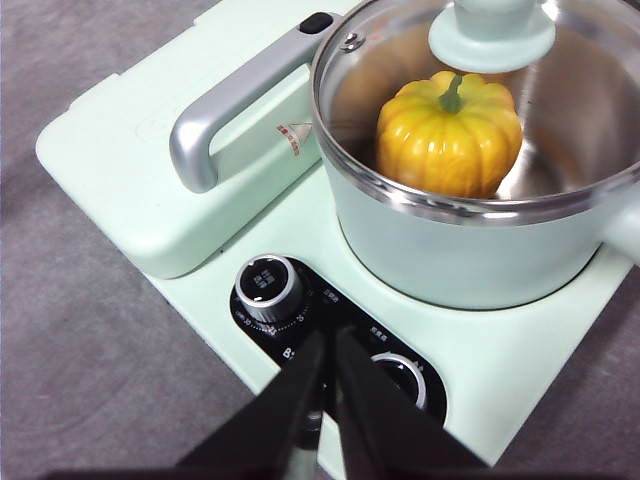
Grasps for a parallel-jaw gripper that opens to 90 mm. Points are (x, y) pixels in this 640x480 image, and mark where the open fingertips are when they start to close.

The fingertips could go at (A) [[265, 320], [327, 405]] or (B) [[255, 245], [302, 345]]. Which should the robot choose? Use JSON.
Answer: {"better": "B", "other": "finger_hits_object"}

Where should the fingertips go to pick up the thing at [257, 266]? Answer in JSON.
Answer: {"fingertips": [[266, 241], [281, 354]]}

